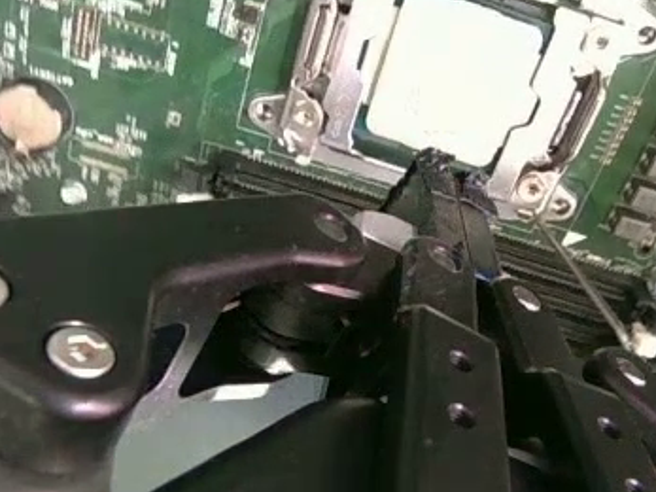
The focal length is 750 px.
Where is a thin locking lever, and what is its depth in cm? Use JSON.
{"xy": [581, 282], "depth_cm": 24.3}
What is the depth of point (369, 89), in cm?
20.8
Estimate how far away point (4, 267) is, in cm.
7.4
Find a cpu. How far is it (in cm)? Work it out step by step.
Location: (456, 70)
Edge pixels: (383, 55), (534, 105)
Size in pixels = sqrt((534 - 383)**2 + (105 - 55)**2) = 159 px
Actual size ~ 4.4 cm
Distance = focal length * actual size / size in pixels = 750 * 4.4 / 159 = 20.8 cm
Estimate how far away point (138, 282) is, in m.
0.081
